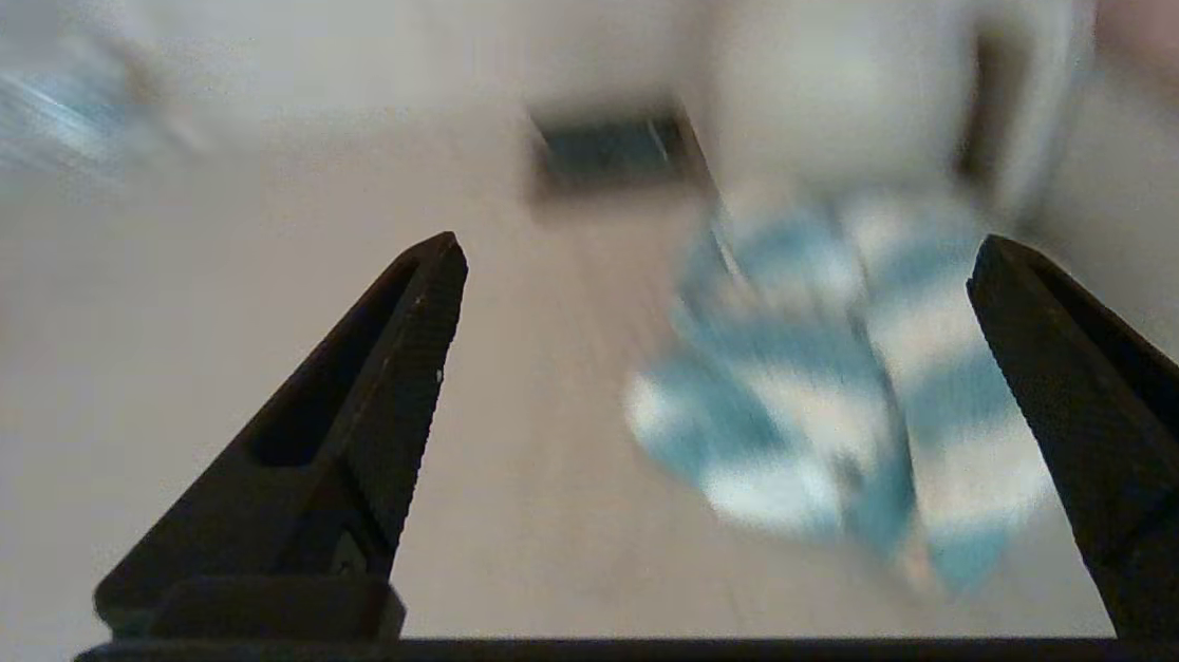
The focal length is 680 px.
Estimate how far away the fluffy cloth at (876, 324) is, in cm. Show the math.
Actual size ≈ 16.2 cm
Endpoints: (806, 537), (918, 200)
Apparent size = √((918 - 806)² + (537 - 200)²) = 355 px
Depth = focal length · actual size / apparent size = 680 · 16.2 / 355 = 31.0 cm
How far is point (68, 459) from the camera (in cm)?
36.6
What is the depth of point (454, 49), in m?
0.60
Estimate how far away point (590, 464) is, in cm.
34.9
